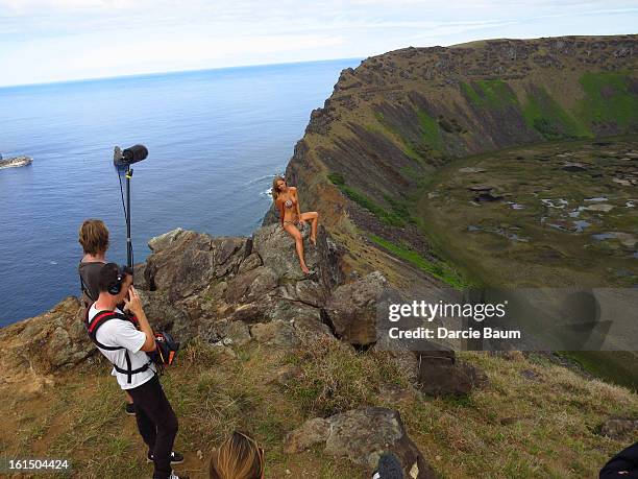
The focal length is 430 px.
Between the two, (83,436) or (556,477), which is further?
(556,477)

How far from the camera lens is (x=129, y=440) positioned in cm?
731

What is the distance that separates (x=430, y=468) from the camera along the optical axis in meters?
7.34

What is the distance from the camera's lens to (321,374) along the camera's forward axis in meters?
8.84

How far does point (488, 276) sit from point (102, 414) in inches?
1872

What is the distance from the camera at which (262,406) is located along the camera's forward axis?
834 centimetres

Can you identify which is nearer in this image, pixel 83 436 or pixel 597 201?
pixel 83 436

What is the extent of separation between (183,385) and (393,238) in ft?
159

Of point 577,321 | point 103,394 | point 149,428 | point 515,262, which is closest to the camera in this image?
point 149,428

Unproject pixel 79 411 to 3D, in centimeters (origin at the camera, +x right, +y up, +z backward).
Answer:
(-447, -321, -803)

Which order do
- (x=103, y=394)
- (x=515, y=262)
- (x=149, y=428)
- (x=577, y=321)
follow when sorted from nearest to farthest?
1. (x=149, y=428)
2. (x=103, y=394)
3. (x=577, y=321)
4. (x=515, y=262)

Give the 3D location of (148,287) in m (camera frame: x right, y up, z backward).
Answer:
(-5.71, -1.61, -14.41)

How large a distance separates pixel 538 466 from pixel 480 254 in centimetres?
4899

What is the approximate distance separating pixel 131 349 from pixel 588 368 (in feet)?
115

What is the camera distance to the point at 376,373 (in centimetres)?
952

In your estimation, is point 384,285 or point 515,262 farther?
point 515,262

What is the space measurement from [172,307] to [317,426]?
5.38 m

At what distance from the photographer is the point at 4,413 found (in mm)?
8312

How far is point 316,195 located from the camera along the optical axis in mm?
62406

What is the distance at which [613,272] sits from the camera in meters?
47.8

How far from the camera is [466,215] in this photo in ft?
224

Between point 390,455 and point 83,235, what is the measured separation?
5014 mm

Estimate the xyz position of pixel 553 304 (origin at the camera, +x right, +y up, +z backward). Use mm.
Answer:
(22074, -6096, -40531)
